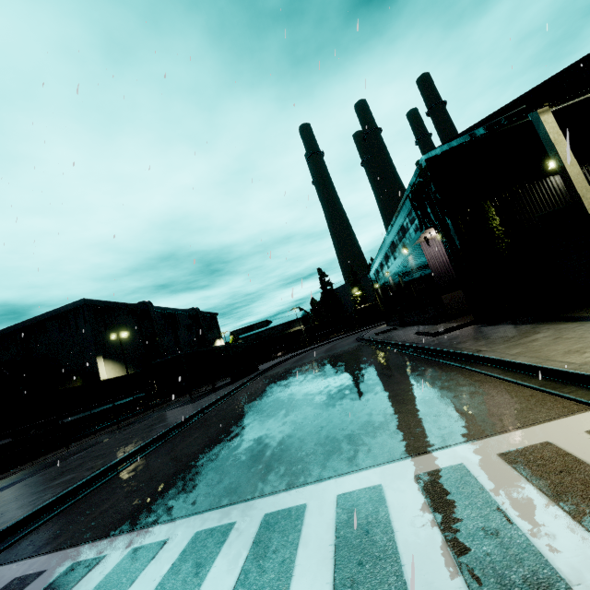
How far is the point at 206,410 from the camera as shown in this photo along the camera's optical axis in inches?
639

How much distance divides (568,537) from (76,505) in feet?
31.0

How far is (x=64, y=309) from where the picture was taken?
3853cm

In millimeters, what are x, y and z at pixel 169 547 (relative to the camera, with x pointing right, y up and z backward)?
(-1728, -3462, -4051)

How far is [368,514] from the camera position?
3371 millimetres

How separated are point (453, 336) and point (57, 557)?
44.3 ft

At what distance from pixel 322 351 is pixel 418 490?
108 ft

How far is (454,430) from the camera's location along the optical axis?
4.72 m

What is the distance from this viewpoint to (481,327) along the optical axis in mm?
12383

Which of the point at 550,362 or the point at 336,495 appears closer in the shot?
the point at 336,495

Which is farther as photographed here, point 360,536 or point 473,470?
point 473,470

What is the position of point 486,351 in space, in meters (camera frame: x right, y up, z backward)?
(5.12, -1.52, -7.89)

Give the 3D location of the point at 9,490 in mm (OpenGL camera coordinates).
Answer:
(-10095, -6931, -10438)

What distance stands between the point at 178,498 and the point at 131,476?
146 inches

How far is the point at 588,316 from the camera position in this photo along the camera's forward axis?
8172 millimetres

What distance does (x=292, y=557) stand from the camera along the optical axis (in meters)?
3.09

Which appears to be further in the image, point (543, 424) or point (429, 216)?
point (429, 216)

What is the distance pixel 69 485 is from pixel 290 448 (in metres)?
6.90

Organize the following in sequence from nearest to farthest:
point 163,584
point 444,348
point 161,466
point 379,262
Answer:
1. point 163,584
2. point 161,466
3. point 444,348
4. point 379,262

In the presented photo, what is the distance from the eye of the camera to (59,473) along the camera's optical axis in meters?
10.7

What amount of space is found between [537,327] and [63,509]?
13644mm

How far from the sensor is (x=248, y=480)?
5.35 metres

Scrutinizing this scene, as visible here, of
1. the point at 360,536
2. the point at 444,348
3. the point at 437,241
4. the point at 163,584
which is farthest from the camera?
the point at 437,241
